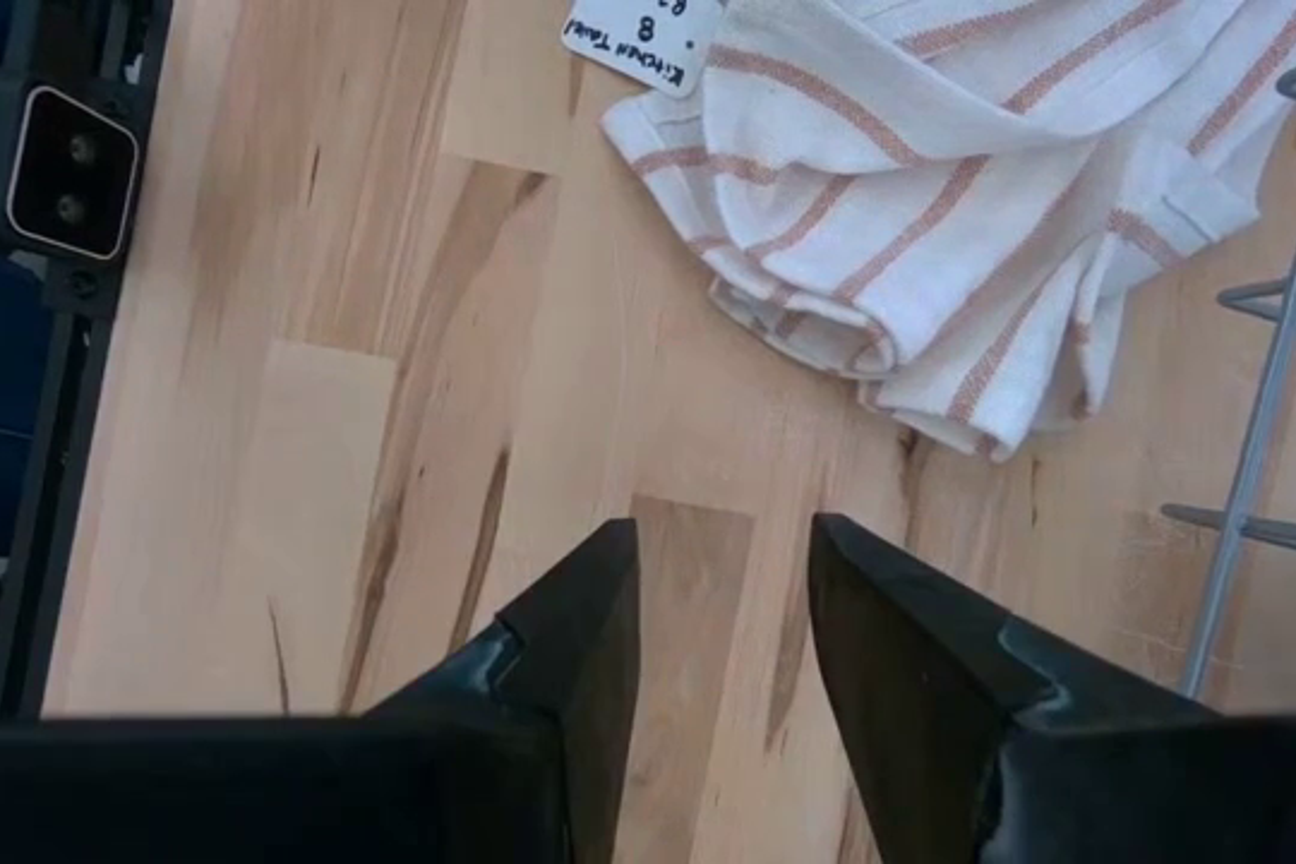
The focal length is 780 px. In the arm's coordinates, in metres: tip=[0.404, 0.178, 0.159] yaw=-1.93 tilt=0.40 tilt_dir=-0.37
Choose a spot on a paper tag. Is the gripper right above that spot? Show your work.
Paper tag: pixel (639, 51)
Spot straight below the gripper: (677, 503)
Offset right in the picture ≈ -0.013 m
Offset up in the picture ≈ 0.154 m
Picture right, in the arm's axes = (cos(yaw), sin(yaw)) = (cos(-1.93), sin(-1.93)) = (-0.352, -0.936)
Picture up, in the arm's axes = (-sin(yaw), cos(yaw)) = (0.936, -0.352)
Move = offset right × picture right + offset up × picture up = -0.013 × (-0.352, -0.936) + 0.154 × (0.936, -0.352) = (0.149, -0.042) m
New position = tip + move = (0.404, 0.178) + (0.149, -0.042) = (0.553, 0.136) m
Distance to move = √(0.149² + (-0.042)²) = 0.155 m
Lined up (within 0.02 m)? 0.155 ≥ 0.02, so no
